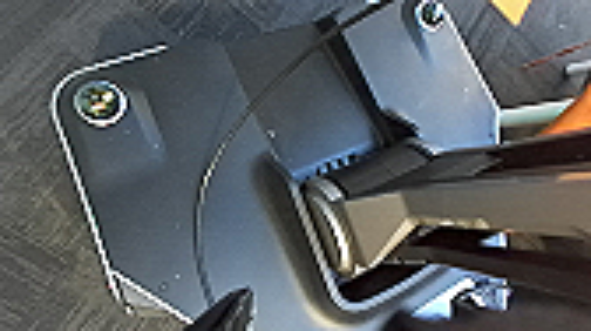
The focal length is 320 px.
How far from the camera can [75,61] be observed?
606mm

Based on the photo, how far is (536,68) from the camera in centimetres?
109.6

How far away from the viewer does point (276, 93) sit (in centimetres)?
47.8

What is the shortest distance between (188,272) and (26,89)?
50.2 cm

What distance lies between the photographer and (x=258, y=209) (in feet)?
1.32

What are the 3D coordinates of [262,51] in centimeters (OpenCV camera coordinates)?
(-4.6, -19.4, 49.5)

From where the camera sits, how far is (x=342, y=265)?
388 mm

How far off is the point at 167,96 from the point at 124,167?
10.3 centimetres

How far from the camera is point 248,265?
387 millimetres

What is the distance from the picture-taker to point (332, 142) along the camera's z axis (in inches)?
18.92

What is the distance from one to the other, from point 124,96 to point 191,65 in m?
0.09

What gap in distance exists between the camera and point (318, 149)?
0.47 meters

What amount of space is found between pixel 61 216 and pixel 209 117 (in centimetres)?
39.5

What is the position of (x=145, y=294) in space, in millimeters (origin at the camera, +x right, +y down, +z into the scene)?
(-166, 137, 358)

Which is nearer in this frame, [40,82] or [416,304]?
[416,304]

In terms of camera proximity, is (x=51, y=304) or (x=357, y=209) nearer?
(x=357, y=209)

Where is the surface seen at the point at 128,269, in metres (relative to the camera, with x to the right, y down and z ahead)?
(-0.184, 0.108, 0.355)

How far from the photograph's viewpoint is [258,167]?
0.41 m

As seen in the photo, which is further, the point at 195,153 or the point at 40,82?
the point at 40,82

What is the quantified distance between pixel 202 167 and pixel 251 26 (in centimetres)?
47.4

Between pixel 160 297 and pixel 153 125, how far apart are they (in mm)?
204
